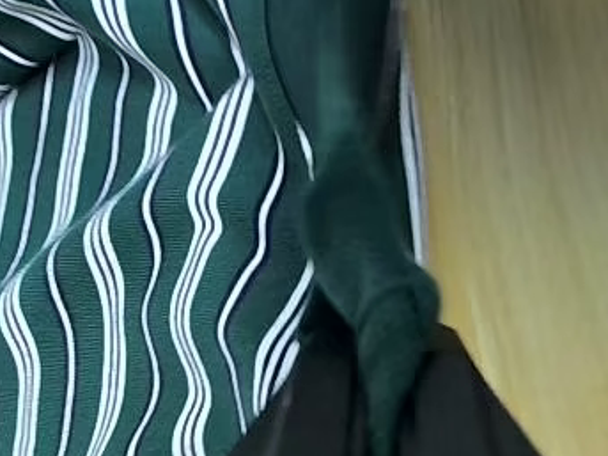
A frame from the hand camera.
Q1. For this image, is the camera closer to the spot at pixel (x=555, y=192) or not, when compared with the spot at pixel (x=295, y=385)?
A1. No.

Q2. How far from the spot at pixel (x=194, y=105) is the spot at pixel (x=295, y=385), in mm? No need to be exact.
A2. 110mm.

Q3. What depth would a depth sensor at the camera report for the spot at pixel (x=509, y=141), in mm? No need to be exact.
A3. 139mm.

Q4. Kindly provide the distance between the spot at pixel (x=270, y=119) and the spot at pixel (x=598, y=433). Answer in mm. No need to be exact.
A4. 110mm.

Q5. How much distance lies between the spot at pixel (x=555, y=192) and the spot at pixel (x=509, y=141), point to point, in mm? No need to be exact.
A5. 19mm.

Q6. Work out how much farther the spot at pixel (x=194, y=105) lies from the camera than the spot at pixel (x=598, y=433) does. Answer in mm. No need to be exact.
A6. 46mm.

